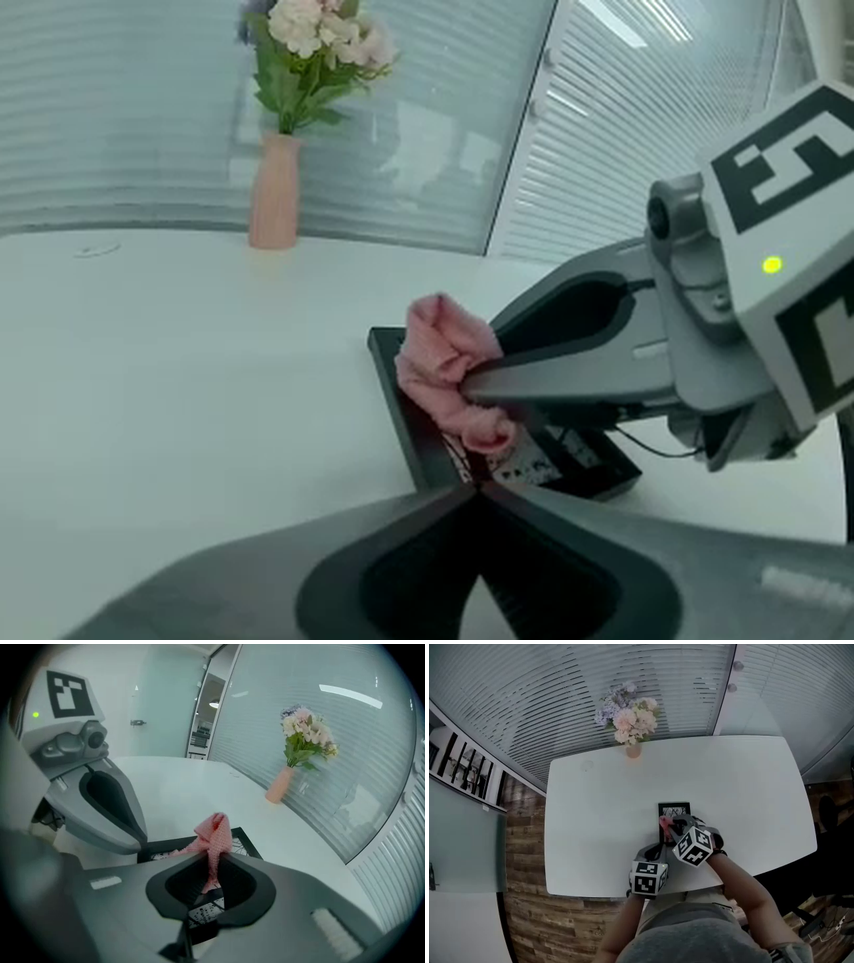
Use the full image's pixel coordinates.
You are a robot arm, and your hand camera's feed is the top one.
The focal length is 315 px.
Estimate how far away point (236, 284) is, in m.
0.24
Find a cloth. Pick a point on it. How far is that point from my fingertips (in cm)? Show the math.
Where the fingertips would meet: at (487, 463), depth ≈ 11.0 cm
Cloth: at (450, 362), depth ≈ 14.8 cm
Ahead = object depth - fingertip depth = 14.8 - 11.0 = 3.8 cm
Right of the fingertips ≈ -1.5 cm
Down from the fingertips ≈ -3.2 cm
Distance = sqrt(ahead^2 + right^2 + down^2) = sqrt(3.8^2 + (-1.5)^2 + (-3.2)^2) = 5.2 cm
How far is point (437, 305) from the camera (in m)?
0.15
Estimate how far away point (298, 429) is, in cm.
13.3
